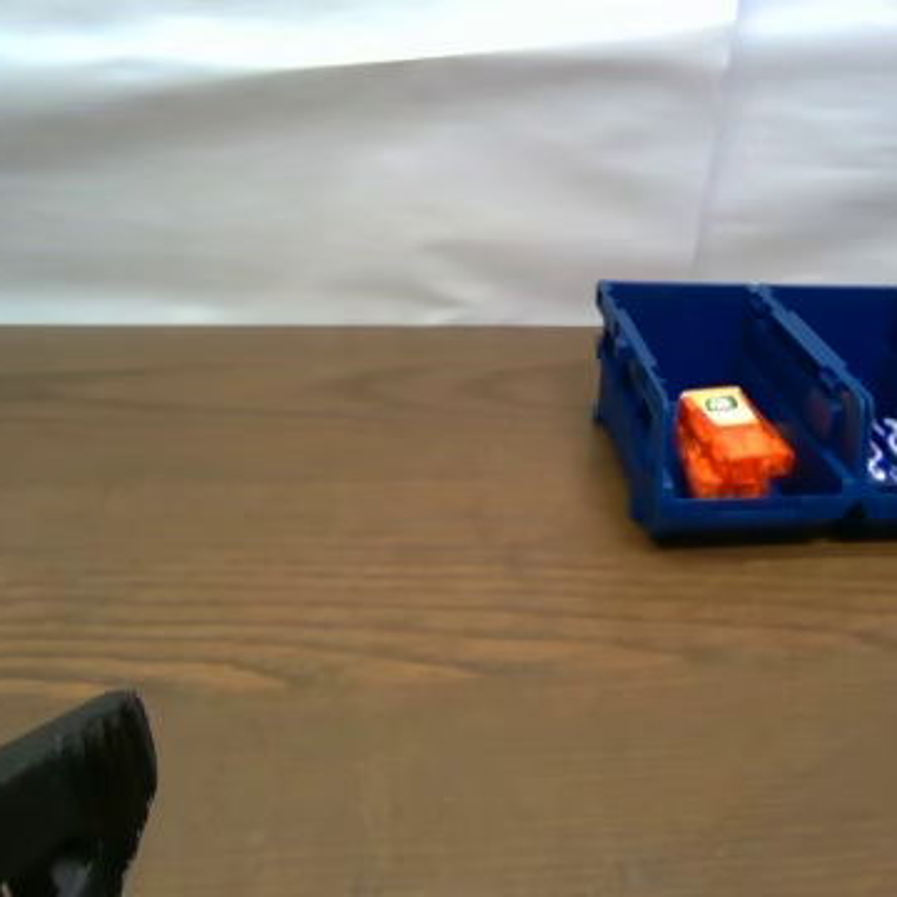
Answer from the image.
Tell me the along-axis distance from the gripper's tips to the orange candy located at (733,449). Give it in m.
0.291 m.
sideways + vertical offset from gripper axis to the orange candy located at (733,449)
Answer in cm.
8.3 cm to the right / 10.3 cm down.
